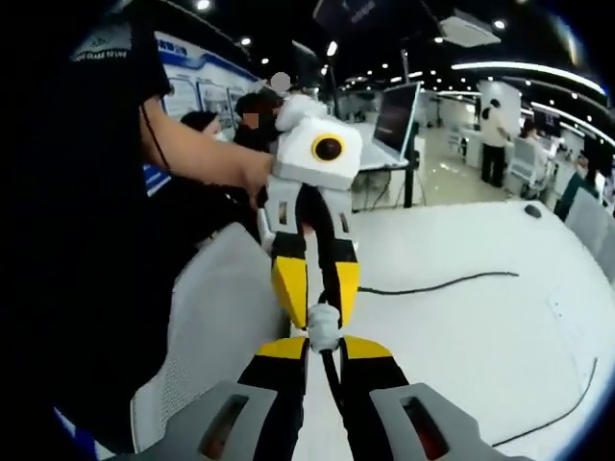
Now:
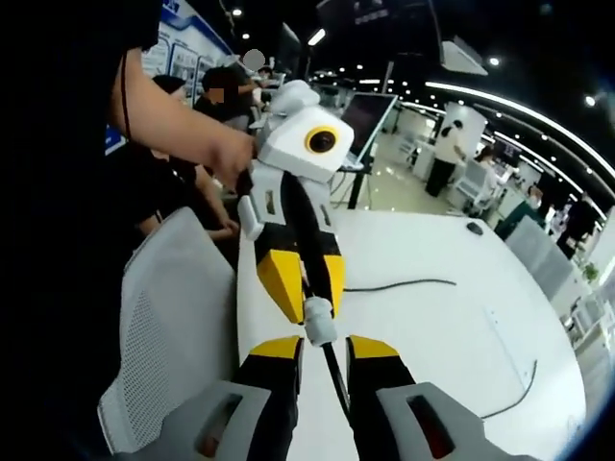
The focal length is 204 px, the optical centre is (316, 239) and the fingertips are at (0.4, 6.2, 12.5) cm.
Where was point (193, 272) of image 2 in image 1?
[245, 284]
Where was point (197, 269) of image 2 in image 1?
[248, 280]
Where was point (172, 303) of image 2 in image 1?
[223, 313]
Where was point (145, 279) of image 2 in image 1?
[195, 292]
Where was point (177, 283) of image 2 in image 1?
[228, 295]
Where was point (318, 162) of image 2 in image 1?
[330, 170]
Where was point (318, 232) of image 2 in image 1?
[333, 240]
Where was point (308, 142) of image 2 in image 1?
[315, 152]
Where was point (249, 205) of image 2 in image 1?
[263, 216]
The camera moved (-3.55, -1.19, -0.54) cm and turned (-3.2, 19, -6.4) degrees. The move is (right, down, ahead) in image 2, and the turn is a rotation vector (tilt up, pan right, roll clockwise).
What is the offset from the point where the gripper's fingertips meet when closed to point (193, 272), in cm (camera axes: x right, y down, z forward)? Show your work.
Same point in image 1: (245, 284)
Lens distortion: too large to triangulate
Depth ~ 27.4 cm
Right of the camera ~ -19.2 cm
Down from the camera ~ 5.2 cm
Offset = (right, down, depth) - fingertips = (-19.2, 5.2, 27.4) - (0.4, 6.2, 12.5) = (-19.6, -1.0, 14.9) cm
Would closing now pinch that exact spot? no
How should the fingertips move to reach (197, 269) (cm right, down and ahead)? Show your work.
Same point in image 1: (248, 280)
Lens distortion: too large to triangulate
Depth ~ 28.4 cm
Right of the camera ~ -19.1 cm
Down from the camera ~ 4.8 cm
Offset = (right, down, depth) - fingertips = (-19.1, 4.8, 28.4) - (0.4, 6.2, 12.5) = (-19.5, -1.4, 15.9) cm
Would closing now pinch that exact spot? no
